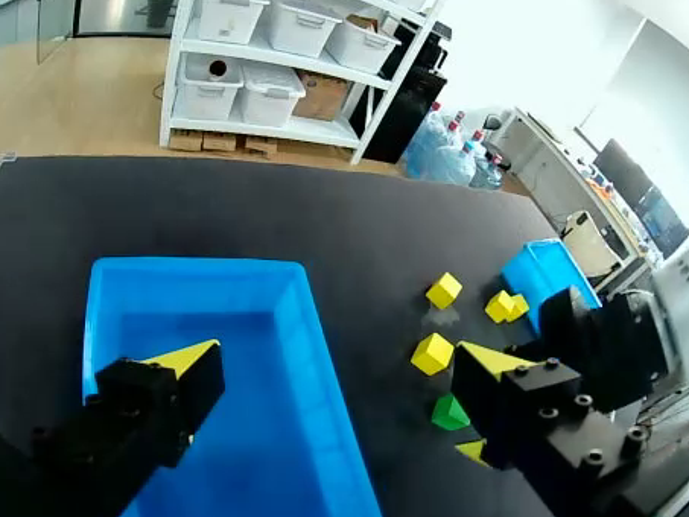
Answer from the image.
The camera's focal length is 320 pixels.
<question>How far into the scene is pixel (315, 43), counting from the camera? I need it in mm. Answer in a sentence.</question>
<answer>Pixel (315, 43) appears at a camera distance of 1198 millimeters.</answer>
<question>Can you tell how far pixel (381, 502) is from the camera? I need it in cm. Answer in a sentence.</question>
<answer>The z-distance from the camera to pixel (381, 502) is 23 centimeters.</answer>
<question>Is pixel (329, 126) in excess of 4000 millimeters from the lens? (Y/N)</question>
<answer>N.</answer>
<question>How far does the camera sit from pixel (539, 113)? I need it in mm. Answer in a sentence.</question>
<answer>From the viewpoint of this photo, pixel (539, 113) is 2517 millimeters away.</answer>
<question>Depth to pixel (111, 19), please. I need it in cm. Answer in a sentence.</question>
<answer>Pixel (111, 19) sits 165 centimeters from the camera.</answer>
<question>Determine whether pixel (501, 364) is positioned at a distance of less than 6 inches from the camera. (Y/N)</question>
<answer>Y.</answer>
